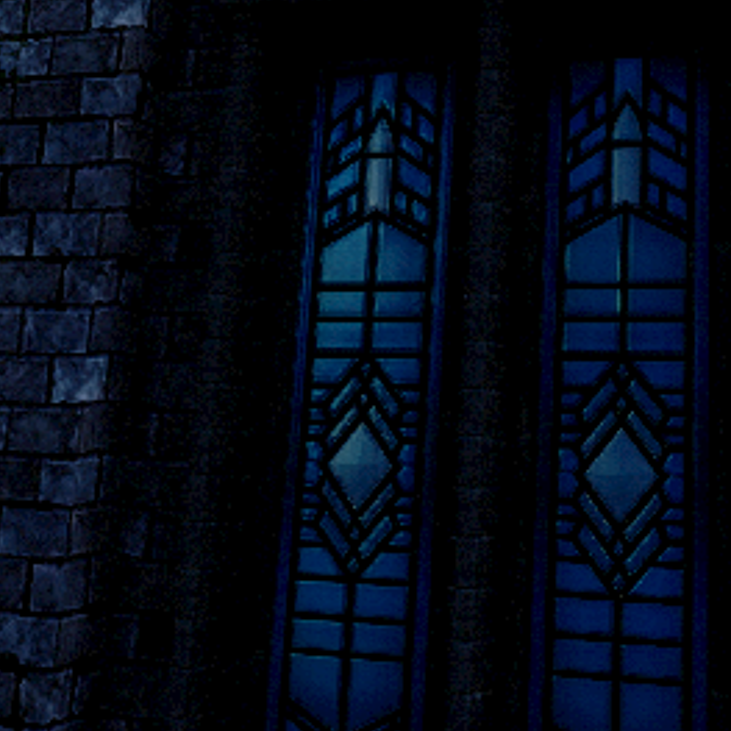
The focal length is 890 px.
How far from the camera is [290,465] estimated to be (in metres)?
3.63

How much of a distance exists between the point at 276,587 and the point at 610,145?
210cm

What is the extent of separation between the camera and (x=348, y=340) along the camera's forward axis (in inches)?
141

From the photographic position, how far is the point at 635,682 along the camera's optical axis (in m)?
3.01

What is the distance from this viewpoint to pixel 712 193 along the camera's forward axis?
3.03 meters

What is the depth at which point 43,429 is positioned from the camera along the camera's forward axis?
3.70 metres

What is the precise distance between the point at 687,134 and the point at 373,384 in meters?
1.53

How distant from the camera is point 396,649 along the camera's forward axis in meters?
3.38

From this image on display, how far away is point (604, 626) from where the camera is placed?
307 cm

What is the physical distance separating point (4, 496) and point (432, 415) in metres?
1.61

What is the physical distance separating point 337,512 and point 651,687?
1.31 metres

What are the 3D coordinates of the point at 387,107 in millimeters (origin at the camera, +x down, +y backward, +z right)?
(-1052, -3606, 98)

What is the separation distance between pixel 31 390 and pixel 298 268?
1076 millimetres

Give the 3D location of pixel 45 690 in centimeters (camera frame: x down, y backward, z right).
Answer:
(113, -357, -108)

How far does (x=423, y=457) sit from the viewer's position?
3405mm

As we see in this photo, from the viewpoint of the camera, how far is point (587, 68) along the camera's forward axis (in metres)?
3.27

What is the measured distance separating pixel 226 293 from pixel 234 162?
1.68 ft

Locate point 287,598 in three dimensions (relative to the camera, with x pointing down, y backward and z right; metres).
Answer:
(0.87, -3.58, -0.26)
